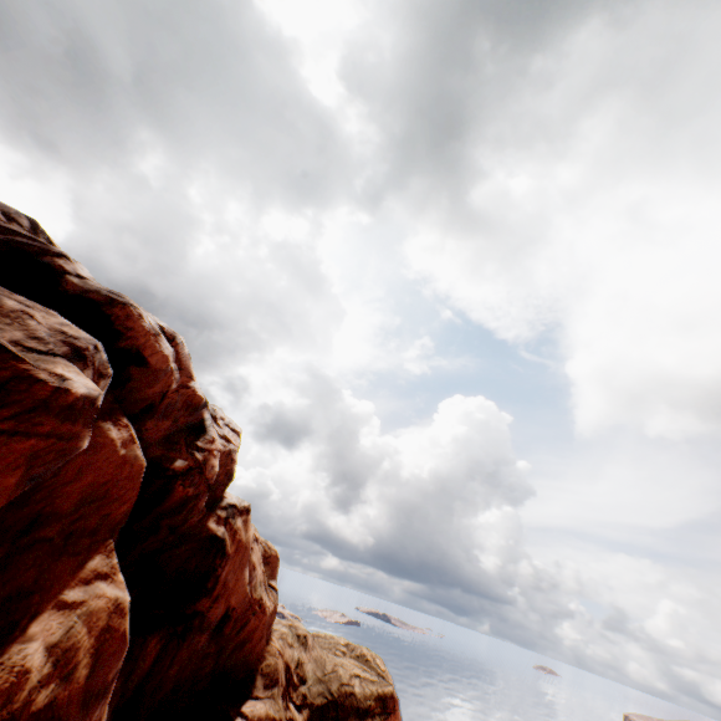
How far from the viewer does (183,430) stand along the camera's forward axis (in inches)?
502

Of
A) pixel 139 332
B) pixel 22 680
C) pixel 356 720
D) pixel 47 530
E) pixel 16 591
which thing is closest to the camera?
pixel 22 680

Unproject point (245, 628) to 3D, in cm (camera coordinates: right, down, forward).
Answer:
(-430, 1006, 1447)

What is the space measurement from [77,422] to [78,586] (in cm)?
362

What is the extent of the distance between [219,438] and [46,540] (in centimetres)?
790

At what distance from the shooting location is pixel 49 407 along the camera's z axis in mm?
5147

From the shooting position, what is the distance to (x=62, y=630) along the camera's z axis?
628cm

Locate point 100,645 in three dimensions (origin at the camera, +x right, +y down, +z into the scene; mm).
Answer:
(-4654, 5123, 6903)

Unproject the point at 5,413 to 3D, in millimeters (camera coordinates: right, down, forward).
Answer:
(-4280, 656, 4762)

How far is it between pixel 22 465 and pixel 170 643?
9090mm

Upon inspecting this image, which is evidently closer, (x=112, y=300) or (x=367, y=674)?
(x=112, y=300)

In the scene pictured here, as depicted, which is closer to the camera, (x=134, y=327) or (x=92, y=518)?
(x=92, y=518)

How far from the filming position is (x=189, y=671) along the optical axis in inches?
491

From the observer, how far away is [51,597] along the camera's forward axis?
6.50 m

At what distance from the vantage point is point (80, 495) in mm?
7394

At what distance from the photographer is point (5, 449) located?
15.7ft

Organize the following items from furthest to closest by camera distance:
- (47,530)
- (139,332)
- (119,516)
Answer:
(139,332)
(119,516)
(47,530)

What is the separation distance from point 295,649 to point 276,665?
3427 millimetres

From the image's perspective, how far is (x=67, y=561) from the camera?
714cm

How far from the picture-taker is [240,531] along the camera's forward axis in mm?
14056

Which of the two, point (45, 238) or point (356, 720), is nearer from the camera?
point (45, 238)

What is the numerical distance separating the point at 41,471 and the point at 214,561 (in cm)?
810

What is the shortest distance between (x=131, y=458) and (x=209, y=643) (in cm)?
892
